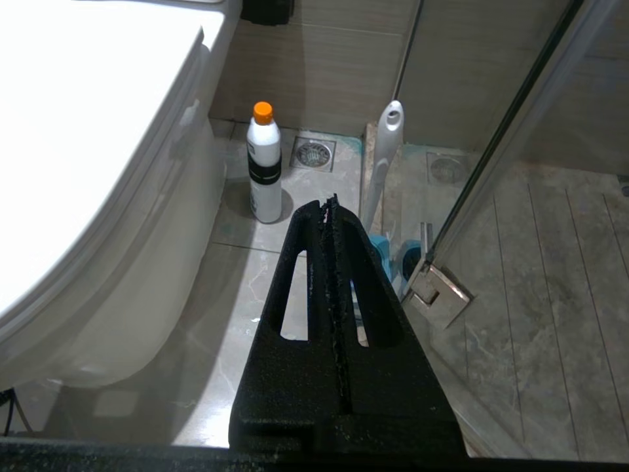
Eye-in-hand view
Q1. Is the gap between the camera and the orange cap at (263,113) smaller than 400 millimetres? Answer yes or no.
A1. No.

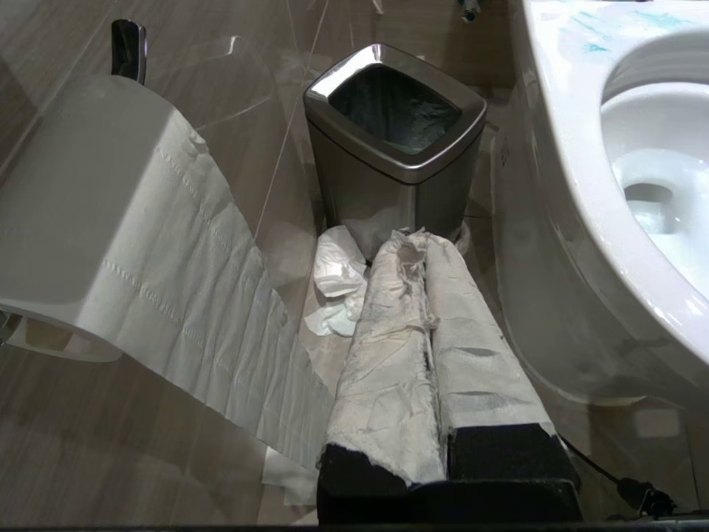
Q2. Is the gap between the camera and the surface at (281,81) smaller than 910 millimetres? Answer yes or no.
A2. Yes.

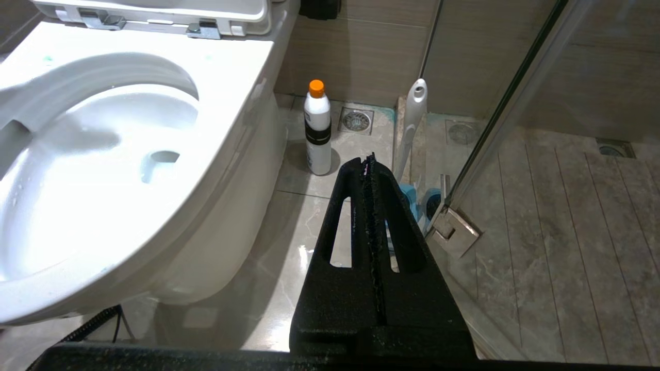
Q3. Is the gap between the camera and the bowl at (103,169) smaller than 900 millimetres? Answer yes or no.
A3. Yes.

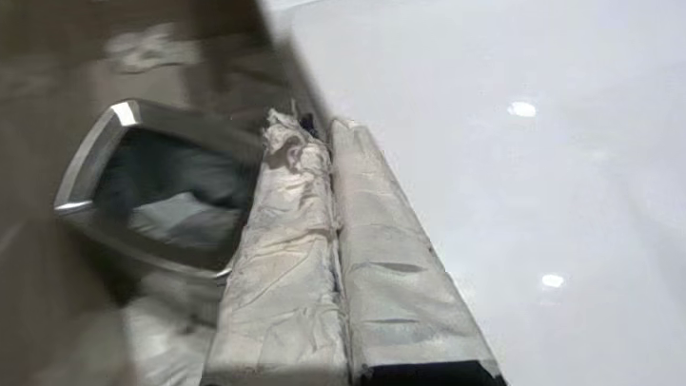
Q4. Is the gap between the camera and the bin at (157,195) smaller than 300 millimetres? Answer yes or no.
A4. No.

